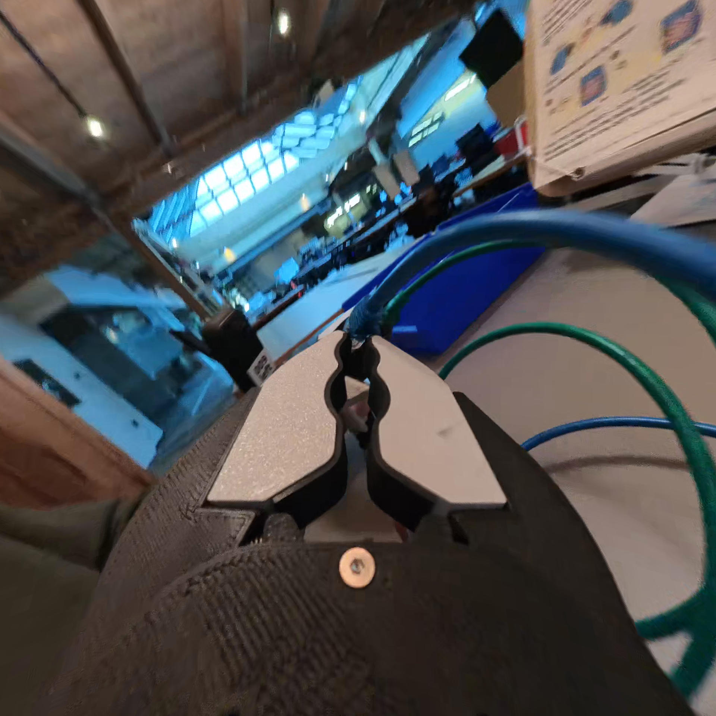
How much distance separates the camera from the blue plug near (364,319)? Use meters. About 0.120 meters
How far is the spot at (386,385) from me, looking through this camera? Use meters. About 0.097 meters
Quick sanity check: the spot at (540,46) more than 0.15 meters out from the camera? Yes
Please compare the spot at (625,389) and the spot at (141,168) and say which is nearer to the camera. The spot at (625,389)
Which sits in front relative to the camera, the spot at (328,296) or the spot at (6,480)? The spot at (6,480)
